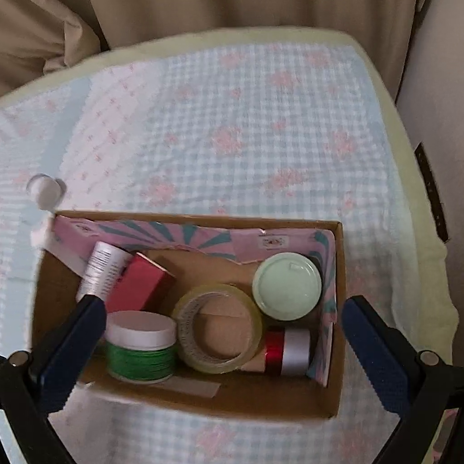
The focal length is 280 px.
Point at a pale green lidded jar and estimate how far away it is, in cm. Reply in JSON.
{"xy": [287, 286], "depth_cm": 25.3}
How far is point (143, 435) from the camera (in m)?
0.246
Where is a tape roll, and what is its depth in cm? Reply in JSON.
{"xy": [219, 326], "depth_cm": 28.6}
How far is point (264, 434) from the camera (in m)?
0.228
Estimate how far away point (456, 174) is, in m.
0.387
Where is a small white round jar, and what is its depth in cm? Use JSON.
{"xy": [43, 191], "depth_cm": 37.5}
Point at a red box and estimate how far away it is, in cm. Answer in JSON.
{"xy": [142, 282], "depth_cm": 28.4}
